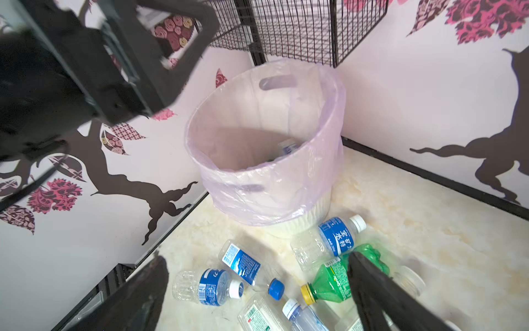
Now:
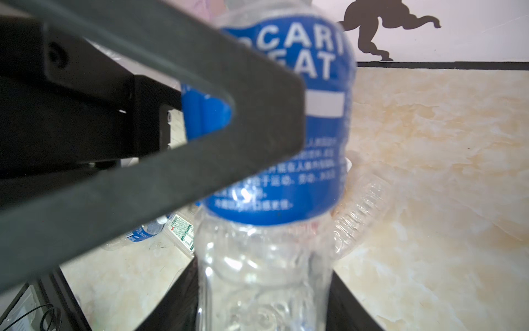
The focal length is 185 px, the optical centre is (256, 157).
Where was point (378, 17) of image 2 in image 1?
[516, 161]
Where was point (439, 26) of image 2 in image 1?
out of view
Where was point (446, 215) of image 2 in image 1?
out of view
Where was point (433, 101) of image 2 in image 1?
out of view
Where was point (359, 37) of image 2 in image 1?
[481, 167]
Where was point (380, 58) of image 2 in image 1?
[502, 195]
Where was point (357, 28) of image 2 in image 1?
[480, 159]
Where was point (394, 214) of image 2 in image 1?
out of view
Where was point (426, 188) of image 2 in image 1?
out of view
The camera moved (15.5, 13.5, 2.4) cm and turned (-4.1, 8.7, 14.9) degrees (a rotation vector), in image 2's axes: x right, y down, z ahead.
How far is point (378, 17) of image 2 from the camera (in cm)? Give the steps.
Same point in image 1: (516, 161)
Lens distortion: small, but non-square pixels can throw off triangulation
Depth ~ 38.3 cm
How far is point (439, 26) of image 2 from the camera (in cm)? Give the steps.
Same point in image 1: out of view, so can't triangulate
Depth ~ 35.1 cm
